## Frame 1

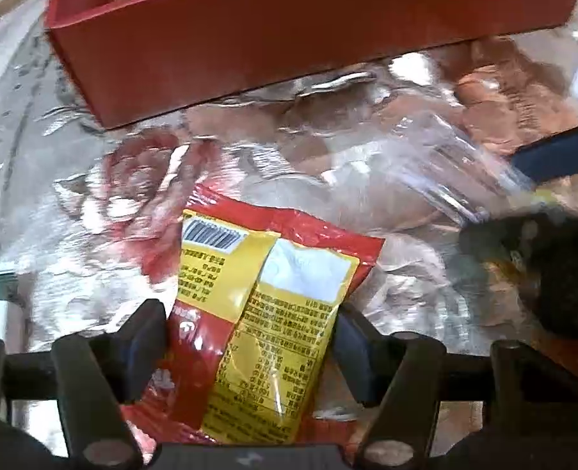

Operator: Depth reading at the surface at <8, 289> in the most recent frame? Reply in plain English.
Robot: About 17.1 cm from the camera.
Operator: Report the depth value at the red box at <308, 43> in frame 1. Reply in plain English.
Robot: Maybe 20.8 cm.
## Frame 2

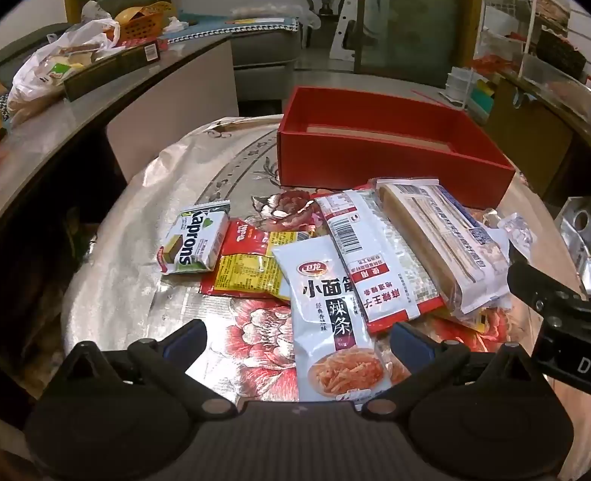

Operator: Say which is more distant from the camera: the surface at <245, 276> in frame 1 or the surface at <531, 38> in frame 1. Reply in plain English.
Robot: The surface at <531, 38> in frame 1 is more distant.
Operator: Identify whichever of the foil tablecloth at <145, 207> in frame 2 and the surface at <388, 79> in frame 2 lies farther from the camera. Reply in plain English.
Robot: That would be the surface at <388, 79> in frame 2.
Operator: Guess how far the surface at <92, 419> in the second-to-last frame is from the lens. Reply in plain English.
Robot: Roughly 6.8 cm from the viewpoint.
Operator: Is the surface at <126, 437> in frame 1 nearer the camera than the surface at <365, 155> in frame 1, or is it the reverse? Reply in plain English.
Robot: The closer one is the surface at <126, 437> in frame 1.
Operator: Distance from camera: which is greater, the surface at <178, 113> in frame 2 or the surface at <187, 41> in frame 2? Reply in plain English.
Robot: The farther one is the surface at <187, 41> in frame 2.
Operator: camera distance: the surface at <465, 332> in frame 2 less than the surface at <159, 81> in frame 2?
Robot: Yes.
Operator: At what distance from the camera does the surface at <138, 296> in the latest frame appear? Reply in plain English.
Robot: Roughly 22.7 cm from the viewpoint.
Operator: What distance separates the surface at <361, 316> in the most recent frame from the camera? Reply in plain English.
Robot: About 18.7 cm from the camera.
